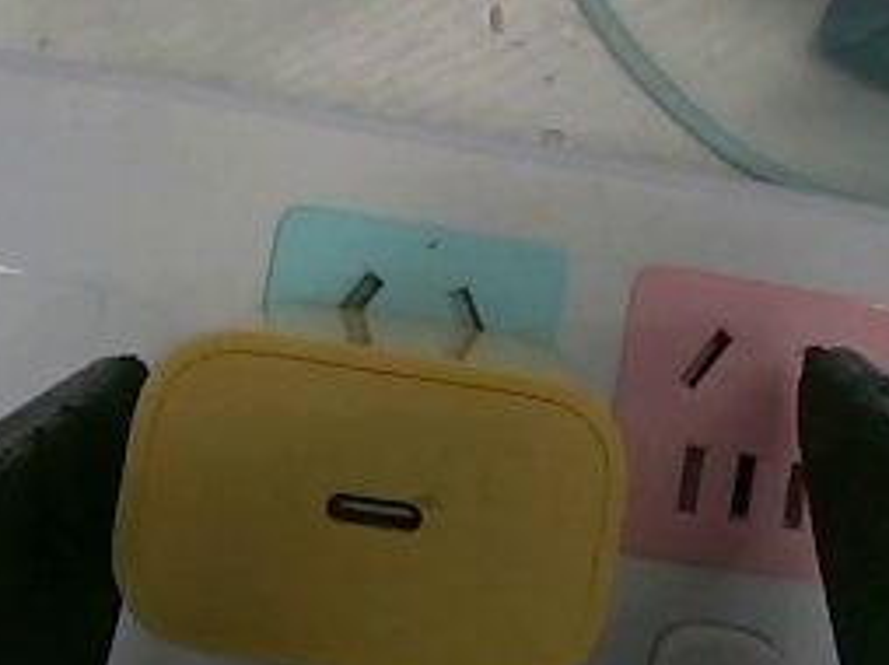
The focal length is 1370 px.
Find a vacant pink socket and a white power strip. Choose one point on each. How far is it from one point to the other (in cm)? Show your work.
Vacant pink socket: at (761, 418), depth ≈ 16.1 cm
White power strip: at (43, 218), depth ≈ 15.5 cm
Offset in the image plane ≈ 8.6 cm
Depth offset = 16.1 − 15.5 = 0.6 cm
Straight-line distance = √(offset in the image plane² + depth offset²) = √(8.6² + 0.6²) = 8.6 cm
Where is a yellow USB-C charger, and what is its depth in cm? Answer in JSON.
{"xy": [365, 505], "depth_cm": 11.6}
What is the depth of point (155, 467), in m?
0.115
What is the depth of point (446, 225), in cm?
15.9
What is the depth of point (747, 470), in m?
0.160
